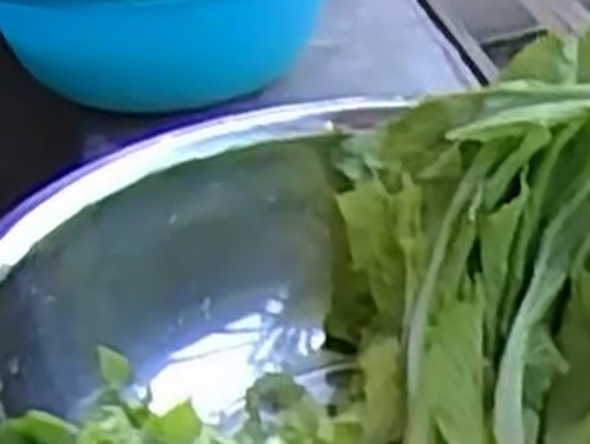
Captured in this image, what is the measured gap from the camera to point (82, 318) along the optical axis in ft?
1.871

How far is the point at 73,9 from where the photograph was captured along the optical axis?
2.655ft

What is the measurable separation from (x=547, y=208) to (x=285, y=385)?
0.142m

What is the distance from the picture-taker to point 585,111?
21.68 inches

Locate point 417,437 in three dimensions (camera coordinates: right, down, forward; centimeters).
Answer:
(4.8, 8.5, 53.6)

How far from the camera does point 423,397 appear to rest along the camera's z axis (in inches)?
21.01

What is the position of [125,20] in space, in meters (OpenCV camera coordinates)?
(-0.103, -0.122, 0.809)

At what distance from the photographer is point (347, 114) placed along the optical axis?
63.2 cm

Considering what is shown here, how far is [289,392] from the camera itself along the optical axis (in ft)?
1.934

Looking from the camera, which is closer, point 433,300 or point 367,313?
point 433,300

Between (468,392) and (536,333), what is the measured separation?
3.6 centimetres

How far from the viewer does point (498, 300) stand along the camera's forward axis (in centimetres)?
53.2

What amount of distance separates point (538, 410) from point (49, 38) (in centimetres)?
43.3

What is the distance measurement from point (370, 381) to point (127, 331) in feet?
0.363

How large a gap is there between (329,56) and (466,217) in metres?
0.468

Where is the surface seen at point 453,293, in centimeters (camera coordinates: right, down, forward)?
(6.2, 2.8, 53.5)

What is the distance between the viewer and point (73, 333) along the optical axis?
0.569m

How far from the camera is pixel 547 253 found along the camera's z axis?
54.4 cm

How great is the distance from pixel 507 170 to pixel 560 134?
2.6 centimetres

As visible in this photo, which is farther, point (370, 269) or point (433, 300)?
point (370, 269)

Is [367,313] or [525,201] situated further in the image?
[367,313]
